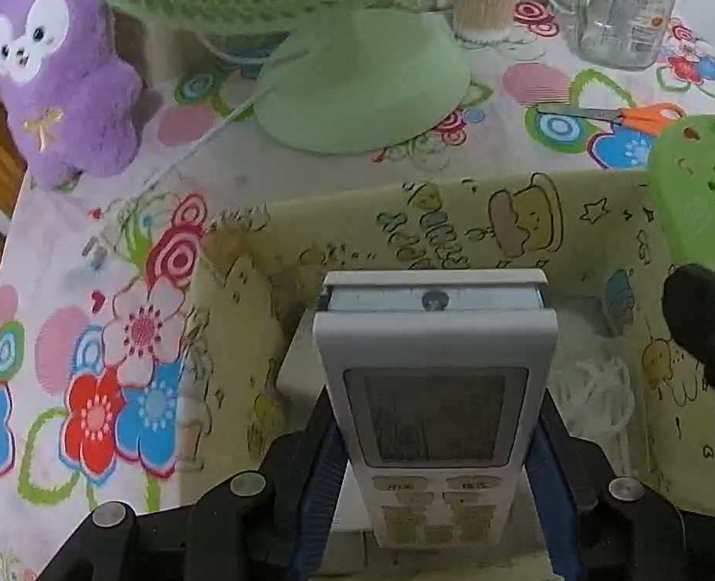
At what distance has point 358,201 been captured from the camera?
180mm

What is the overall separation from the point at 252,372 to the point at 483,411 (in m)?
0.131

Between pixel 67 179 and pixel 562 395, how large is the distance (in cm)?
41.9

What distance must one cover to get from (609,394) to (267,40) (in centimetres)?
40.4

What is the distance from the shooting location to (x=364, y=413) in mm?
97

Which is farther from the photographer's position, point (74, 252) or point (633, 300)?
point (74, 252)

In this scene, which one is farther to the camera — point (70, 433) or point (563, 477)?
point (70, 433)

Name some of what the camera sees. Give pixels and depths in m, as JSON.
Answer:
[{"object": "grey remote control", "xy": [437, 390], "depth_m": 0.089}, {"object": "open yellow fabric box", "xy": [466, 211], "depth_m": 0.184}, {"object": "purple plush toy", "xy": [54, 71], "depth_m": 0.280}]

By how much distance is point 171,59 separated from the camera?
399mm

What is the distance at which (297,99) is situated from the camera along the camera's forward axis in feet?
1.095

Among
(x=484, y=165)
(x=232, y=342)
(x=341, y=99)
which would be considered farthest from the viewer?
(x=341, y=99)

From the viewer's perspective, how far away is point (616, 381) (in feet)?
0.598

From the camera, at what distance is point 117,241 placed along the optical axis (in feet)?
1.070

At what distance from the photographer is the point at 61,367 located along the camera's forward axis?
0.285 metres

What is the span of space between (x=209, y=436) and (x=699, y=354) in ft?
0.488

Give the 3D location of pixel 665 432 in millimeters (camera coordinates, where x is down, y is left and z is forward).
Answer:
(64, -130, 168)

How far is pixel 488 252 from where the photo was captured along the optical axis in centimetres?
20.3

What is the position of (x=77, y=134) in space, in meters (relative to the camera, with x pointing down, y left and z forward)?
(-0.118, 0.229, 0.319)
